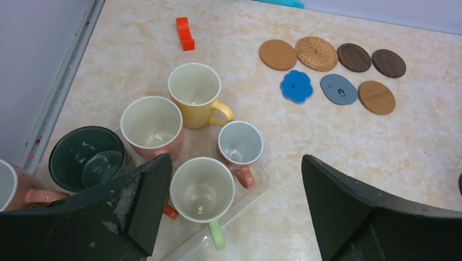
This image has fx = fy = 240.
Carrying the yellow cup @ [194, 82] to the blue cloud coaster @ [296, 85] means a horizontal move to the right in the frame.
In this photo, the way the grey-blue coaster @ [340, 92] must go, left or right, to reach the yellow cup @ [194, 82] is left.
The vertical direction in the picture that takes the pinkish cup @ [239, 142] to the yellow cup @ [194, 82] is up.
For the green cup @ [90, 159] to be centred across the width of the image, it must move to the right.
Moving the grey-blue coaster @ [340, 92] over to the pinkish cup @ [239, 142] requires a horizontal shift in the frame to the left.
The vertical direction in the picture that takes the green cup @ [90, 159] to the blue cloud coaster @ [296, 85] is up.
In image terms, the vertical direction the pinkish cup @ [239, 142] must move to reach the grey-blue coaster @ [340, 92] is up.
